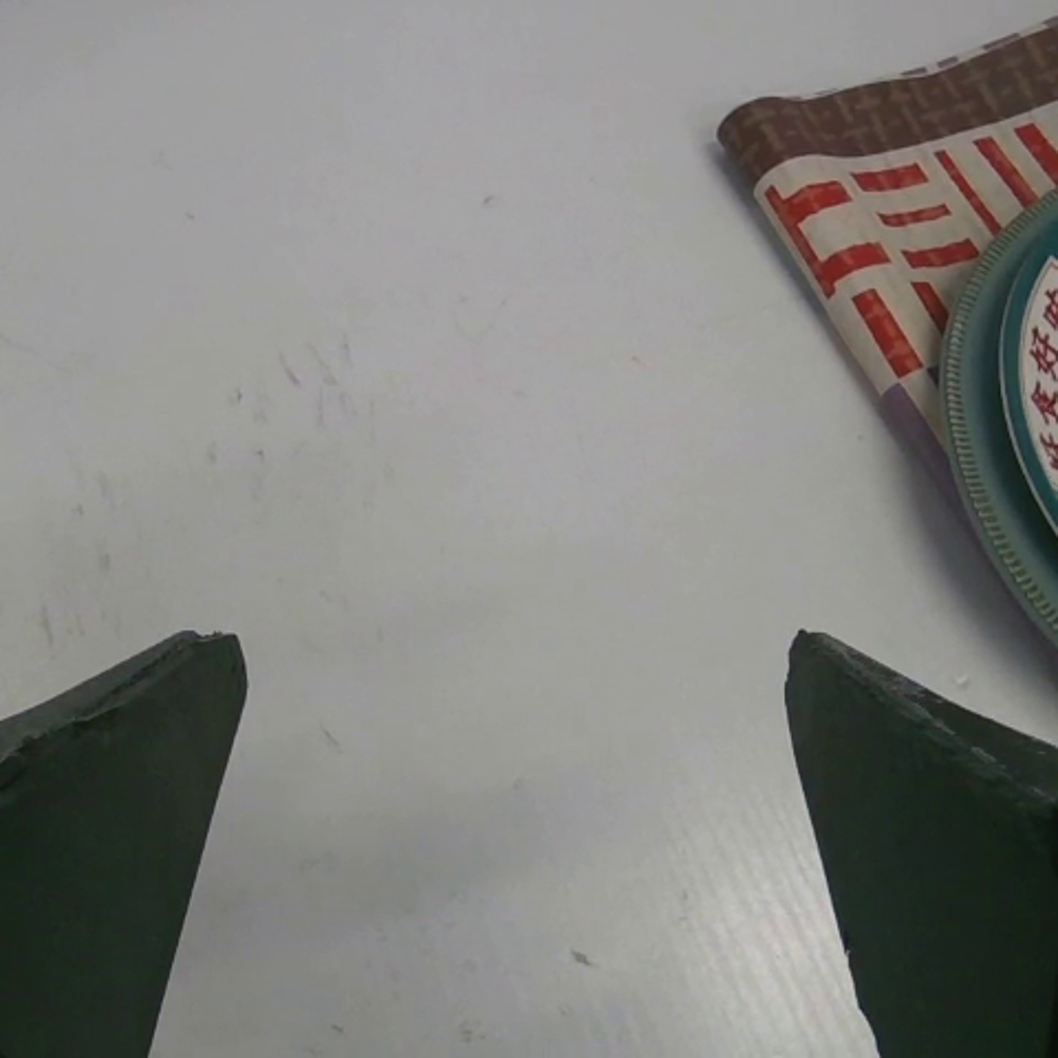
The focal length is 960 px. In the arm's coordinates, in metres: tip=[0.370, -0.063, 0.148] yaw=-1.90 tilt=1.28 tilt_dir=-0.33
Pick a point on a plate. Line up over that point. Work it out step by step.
Plate: pixel (1012, 508)
Going straight down, the gripper lands at: (519, 785)
Error right in the picture: about 0.136 m
Error up in the picture: about 0.068 m
Picture right, in the arm's axes = (cos(yaw), sin(yaw)) = (cos(-1.90), sin(-1.90)) = (-0.323, -0.946)
Picture up, in the arm's axes = (-sin(yaw), cos(yaw)) = (0.946, -0.323)
Move = error right * picture right + error up * picture up = 0.136 * (-0.323, -0.946) + 0.068 * (0.946, -0.323) = (0.020, -0.151) m
New position = tip + move = (0.370, -0.063) + (0.020, -0.151) = (0.390, -0.214) m
Length of the move = sqrt(0.020^2 + (-0.151)^2) = 0.152 m
Lined up already (within 0.02 m)? 0.152 >= 0.02, so no
